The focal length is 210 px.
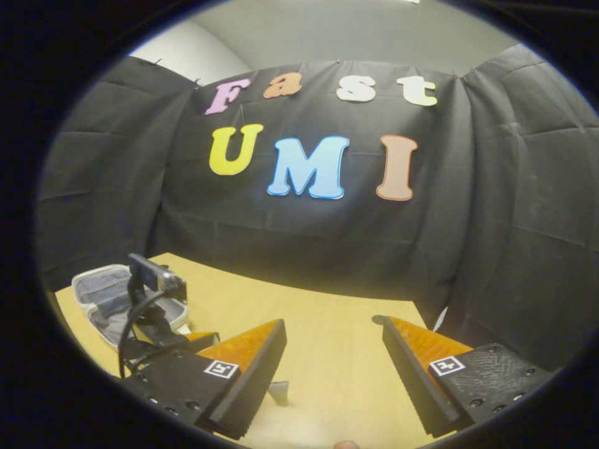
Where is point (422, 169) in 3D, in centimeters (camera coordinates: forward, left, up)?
(65.7, -48.3, 25.7)

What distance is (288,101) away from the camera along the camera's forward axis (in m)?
0.834

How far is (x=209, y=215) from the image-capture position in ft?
3.156

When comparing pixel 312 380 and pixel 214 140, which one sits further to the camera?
pixel 214 140

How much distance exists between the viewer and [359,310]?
544 mm

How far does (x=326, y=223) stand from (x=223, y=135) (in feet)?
2.626

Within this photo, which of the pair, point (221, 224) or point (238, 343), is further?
point (221, 224)

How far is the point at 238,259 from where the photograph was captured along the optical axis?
2.993 feet

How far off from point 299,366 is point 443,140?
1011mm

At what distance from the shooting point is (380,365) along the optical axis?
0.982ft

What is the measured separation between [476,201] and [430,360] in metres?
0.779

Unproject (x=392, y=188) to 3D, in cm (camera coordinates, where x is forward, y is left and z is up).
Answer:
(70.2, -35.6, 16.3)

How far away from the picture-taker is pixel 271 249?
2.814 ft

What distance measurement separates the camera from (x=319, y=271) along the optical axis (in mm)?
800

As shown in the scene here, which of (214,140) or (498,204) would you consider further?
(214,140)

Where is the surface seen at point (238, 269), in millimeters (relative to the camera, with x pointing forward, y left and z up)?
(916, 306, -244)

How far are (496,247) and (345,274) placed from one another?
0.596m

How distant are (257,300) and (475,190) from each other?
91.9 centimetres

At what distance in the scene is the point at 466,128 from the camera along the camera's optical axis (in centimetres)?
53.7

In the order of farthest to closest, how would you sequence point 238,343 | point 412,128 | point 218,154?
point 218,154 → point 412,128 → point 238,343

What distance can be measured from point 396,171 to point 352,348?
710 mm

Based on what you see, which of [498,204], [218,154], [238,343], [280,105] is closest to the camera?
[238,343]

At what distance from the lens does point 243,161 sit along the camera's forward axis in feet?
2.961
